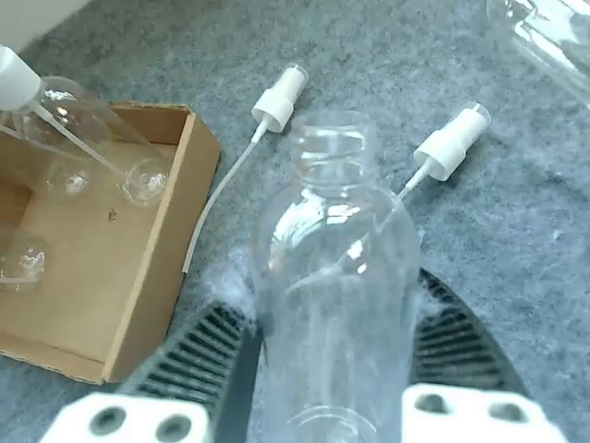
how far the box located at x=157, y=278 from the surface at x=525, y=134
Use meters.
Around 0.216 meters.
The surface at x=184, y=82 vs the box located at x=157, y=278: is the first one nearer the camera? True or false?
False
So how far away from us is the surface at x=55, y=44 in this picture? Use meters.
The depth is 0.360 meters.
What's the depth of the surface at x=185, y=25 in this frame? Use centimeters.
The surface at x=185, y=25 sits about 32.6 centimeters away.
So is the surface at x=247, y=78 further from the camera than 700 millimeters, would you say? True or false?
False
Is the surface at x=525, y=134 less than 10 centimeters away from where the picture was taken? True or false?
False
